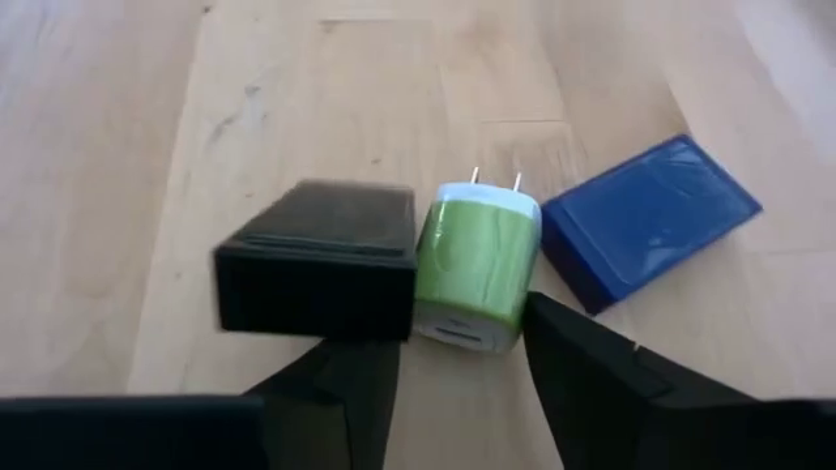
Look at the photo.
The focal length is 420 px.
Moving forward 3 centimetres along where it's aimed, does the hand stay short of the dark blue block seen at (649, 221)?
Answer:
No.
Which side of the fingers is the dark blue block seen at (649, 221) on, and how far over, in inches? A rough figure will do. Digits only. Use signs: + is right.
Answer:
2
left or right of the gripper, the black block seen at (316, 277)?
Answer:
left
